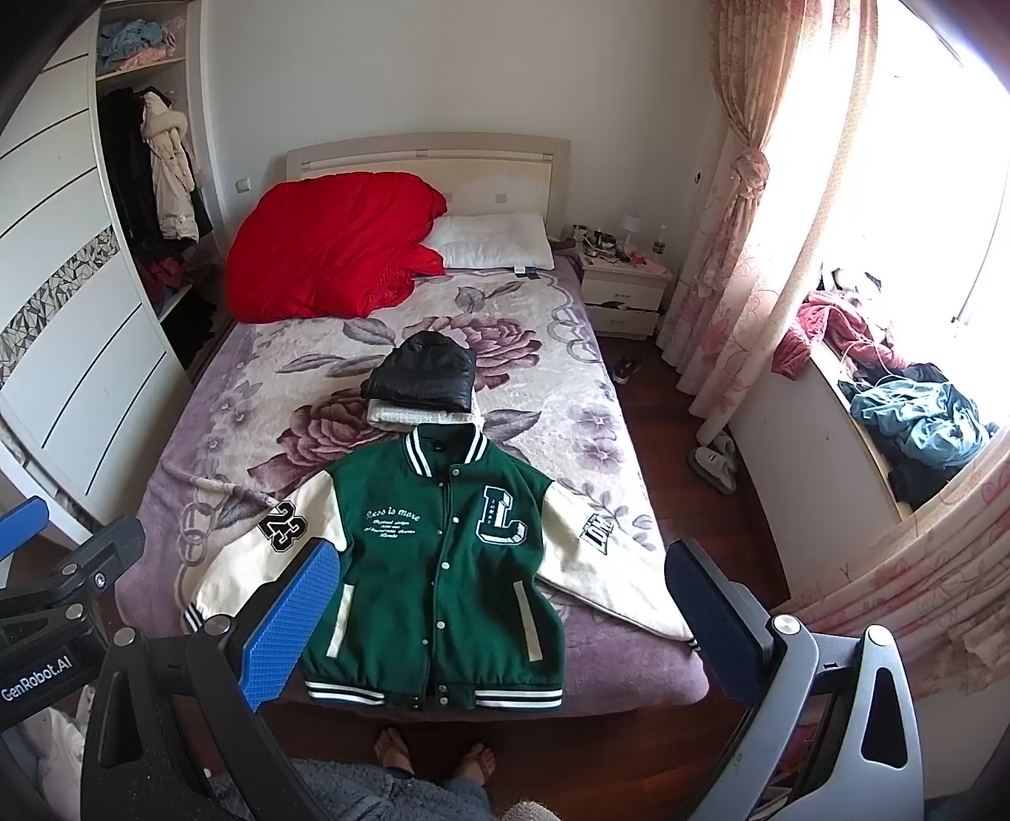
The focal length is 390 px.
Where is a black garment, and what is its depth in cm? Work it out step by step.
Position in the image: (429, 372)
Endpoints: (381, 363), (475, 376)
Apparent size = √((475 - 381)² + (376 - 363)²) = 95 px
Actual size ≈ 23.9 cm
Depth = focal length × actual size / apparent size = 390 × 23.9 / 95 = 98.1 cm
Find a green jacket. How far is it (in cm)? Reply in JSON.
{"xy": [443, 528], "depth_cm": 78.3}
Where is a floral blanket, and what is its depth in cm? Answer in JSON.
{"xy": [275, 408], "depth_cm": 99.1}
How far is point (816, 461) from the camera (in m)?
1.019
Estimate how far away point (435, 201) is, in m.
1.546
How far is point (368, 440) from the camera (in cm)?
92.7
